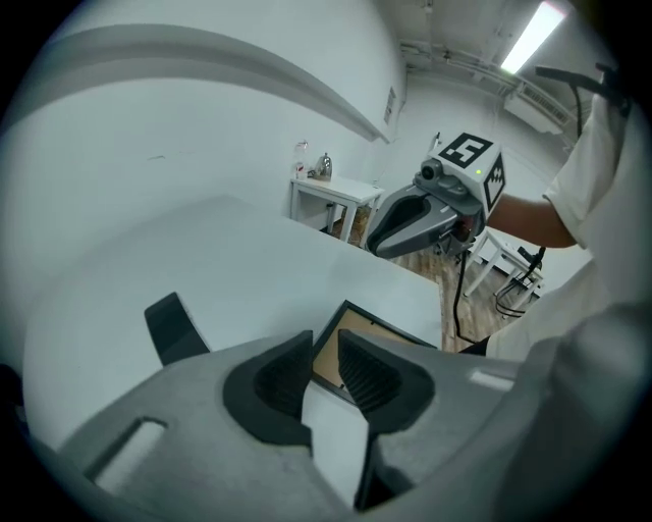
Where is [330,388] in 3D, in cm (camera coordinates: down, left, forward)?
(18.4, -0.6, 17.5)

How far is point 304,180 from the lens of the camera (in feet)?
3.815

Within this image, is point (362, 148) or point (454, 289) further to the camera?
point (362, 148)

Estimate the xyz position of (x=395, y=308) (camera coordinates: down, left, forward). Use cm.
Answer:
(11.3, -15.2, 31.0)

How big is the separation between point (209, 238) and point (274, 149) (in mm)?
834

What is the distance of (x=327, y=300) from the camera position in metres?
0.304

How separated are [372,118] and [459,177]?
2167 millimetres

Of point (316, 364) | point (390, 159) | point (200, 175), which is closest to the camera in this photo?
point (316, 364)

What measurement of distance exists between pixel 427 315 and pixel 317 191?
1.072 m

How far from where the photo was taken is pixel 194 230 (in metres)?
0.404

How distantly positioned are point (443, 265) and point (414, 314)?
7.659 feet

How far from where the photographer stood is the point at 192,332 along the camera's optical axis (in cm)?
18.6

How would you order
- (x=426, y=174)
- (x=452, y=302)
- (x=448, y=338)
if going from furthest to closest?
1. (x=452, y=302)
2. (x=448, y=338)
3. (x=426, y=174)

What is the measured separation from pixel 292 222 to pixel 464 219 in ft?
1.630

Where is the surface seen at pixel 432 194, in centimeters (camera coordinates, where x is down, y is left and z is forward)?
(-7.8, -13.2, 16.1)

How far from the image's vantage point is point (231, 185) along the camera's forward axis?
76.4cm

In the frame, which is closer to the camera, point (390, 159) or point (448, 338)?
point (448, 338)

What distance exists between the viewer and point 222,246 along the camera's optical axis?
1.221ft

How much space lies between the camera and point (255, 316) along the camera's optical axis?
245mm

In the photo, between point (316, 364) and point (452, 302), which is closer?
point (316, 364)

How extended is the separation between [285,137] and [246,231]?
0.891 meters

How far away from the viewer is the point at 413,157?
2.550 metres

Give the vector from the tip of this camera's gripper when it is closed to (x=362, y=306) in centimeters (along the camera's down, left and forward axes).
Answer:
(4.9, -6.6, 19.4)

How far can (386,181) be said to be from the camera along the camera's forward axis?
119.67 inches

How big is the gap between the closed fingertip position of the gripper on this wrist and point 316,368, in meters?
0.143

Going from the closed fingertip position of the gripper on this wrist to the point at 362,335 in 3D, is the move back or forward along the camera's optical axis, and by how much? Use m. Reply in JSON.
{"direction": "back", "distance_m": 0.024}

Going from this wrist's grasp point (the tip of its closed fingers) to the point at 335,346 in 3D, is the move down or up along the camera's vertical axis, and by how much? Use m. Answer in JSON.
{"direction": "down", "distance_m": 0.092}
